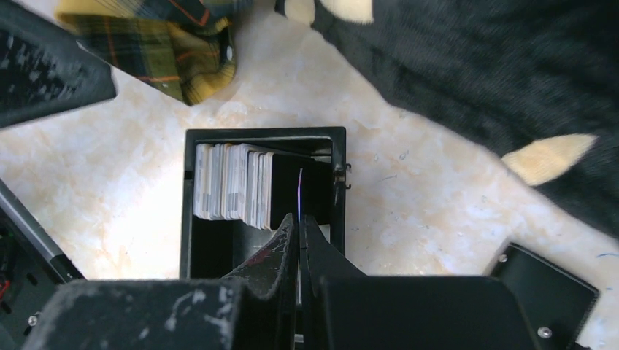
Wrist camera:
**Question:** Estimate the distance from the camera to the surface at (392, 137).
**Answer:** ~29.2 centimetres

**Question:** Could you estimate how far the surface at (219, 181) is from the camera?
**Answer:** ~22.9 centimetres

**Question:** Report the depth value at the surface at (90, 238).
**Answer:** ~32.6 centimetres

